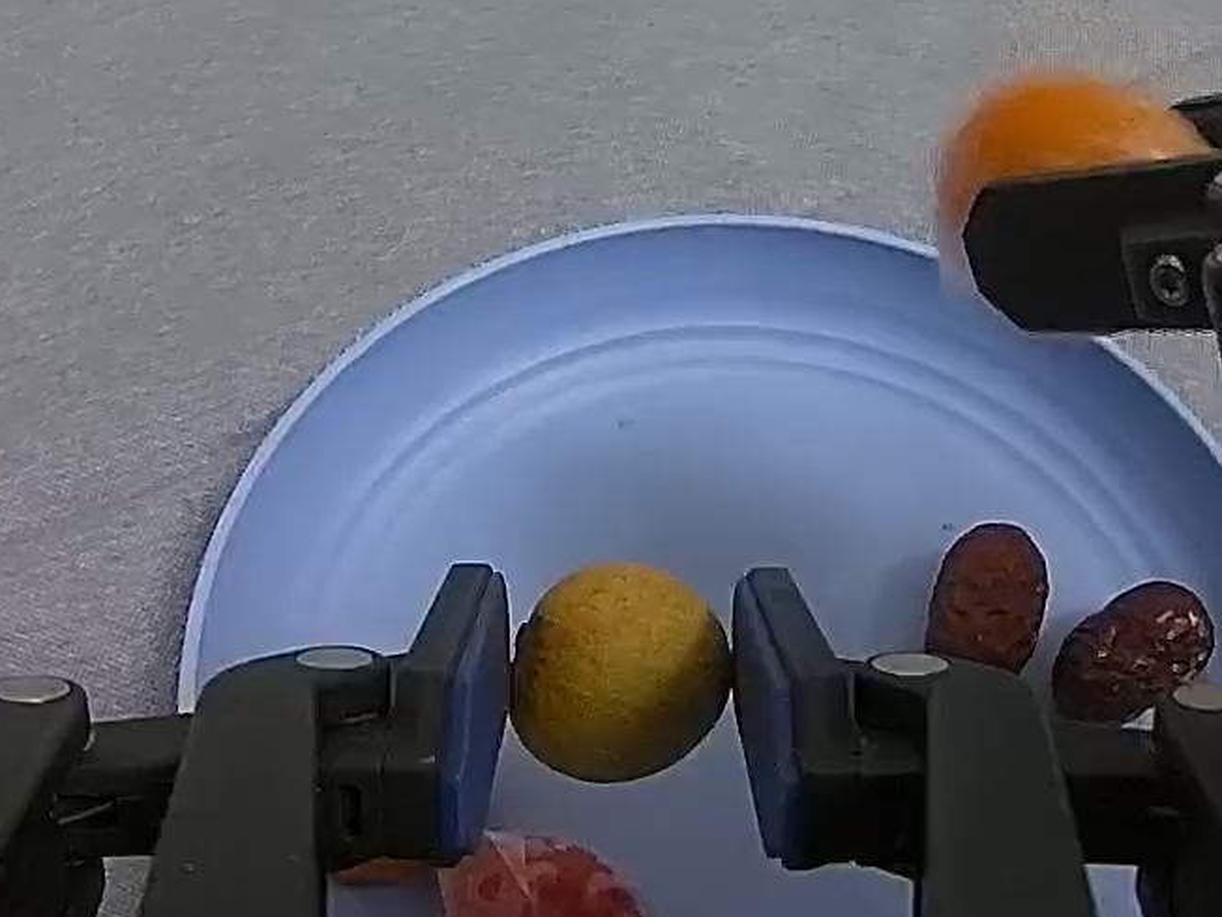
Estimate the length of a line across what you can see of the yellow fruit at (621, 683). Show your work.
Real span ≈ 2.3 cm
Edge pixels: (621, 565), (621, 779)
Apparent span = 779 − 565 = 214 px
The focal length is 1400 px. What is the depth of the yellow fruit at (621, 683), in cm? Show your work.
Distance = focal length × real span ÷ apparent span = 1400 × 2.3 ÷ 214 = 15.0 cm
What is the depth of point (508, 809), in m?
0.226
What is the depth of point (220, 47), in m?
0.348
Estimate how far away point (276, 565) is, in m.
0.239
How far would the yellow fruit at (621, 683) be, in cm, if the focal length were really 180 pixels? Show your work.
Distance = focal length × real span ÷ apparent span = 180 × 2.3 ÷ 214 = 1.9 cm
